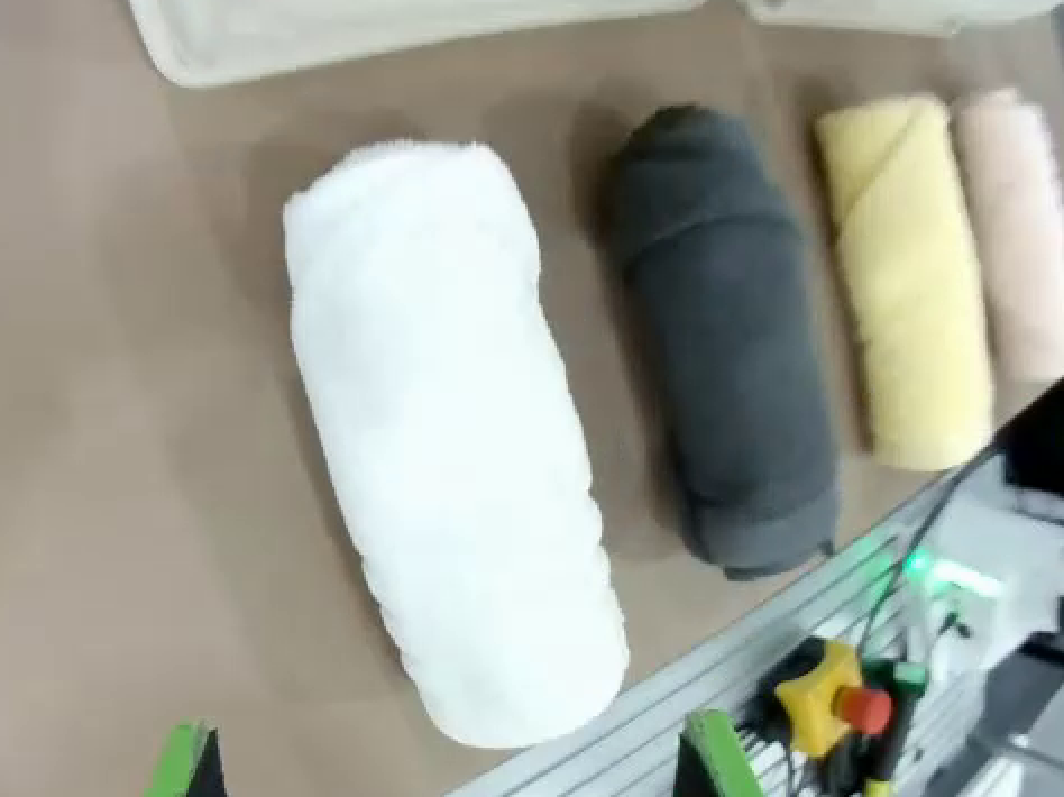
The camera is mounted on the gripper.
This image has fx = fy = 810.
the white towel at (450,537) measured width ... 8.7 centimeters
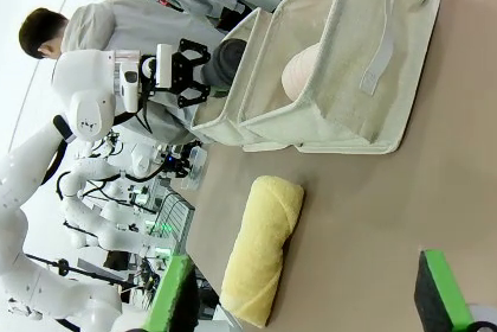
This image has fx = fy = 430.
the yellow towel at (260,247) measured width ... 7.7 centimeters
